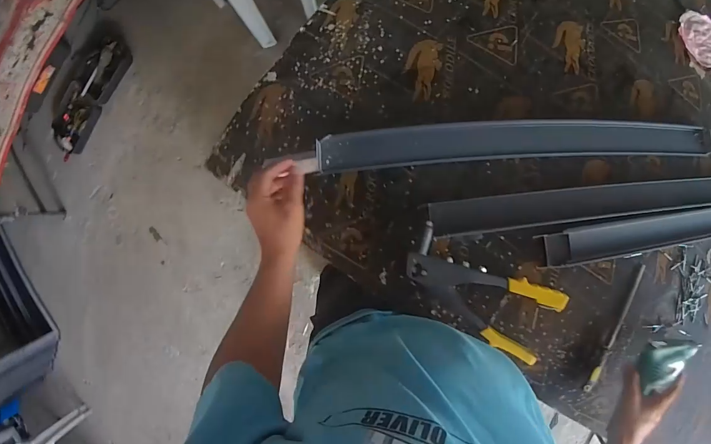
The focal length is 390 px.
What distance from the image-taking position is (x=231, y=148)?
0.605 meters

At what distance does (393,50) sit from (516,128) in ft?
0.753

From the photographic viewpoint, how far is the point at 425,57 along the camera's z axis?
0.561 meters

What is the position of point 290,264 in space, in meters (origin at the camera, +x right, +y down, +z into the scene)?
(-0.078, 0.049, 0.452)

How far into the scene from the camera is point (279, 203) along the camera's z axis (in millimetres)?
457

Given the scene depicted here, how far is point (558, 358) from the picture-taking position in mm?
510

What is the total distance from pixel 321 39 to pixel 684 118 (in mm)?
652

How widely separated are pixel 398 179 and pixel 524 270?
0.229 meters

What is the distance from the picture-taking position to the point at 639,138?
0.493 metres

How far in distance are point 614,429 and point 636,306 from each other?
0.226 metres

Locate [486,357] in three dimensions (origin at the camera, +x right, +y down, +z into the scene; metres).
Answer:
(0.141, 0.150, 0.389)

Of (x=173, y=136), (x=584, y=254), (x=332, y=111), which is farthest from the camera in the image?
(x=173, y=136)

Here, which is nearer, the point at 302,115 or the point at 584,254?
the point at 584,254

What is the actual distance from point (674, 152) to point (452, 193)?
1.327 feet

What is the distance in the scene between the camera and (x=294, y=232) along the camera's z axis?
0.456 metres

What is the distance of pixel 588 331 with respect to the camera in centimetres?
50.5

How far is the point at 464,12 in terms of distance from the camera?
55.6 cm

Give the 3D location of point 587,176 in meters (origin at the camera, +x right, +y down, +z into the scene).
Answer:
(0.355, -0.078, 0.519)

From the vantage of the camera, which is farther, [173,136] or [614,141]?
[173,136]

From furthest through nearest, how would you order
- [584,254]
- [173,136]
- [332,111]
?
1. [173,136]
2. [332,111]
3. [584,254]

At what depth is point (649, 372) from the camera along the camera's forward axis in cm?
38.7

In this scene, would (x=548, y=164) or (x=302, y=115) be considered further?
(x=302, y=115)

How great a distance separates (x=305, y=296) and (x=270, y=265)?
0.900 m
